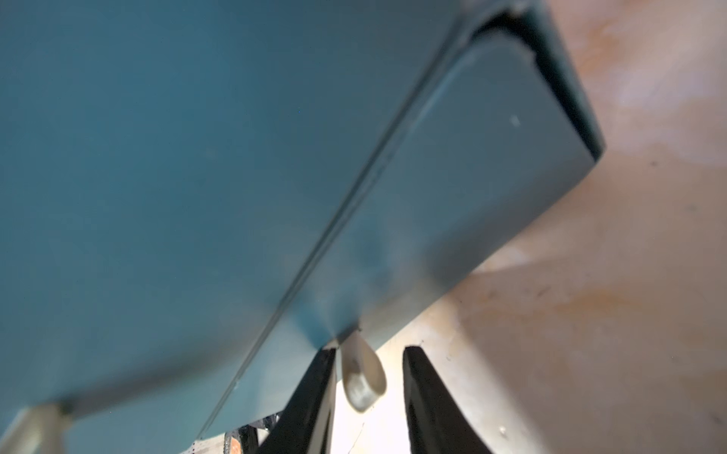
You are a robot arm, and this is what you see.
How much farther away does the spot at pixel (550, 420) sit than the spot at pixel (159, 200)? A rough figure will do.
Roughly 5cm farther from the camera.

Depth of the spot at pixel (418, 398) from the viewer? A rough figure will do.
The spot at pixel (418, 398) sits about 8cm away.

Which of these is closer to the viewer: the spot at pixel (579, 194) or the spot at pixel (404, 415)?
The spot at pixel (579, 194) is closer to the camera.

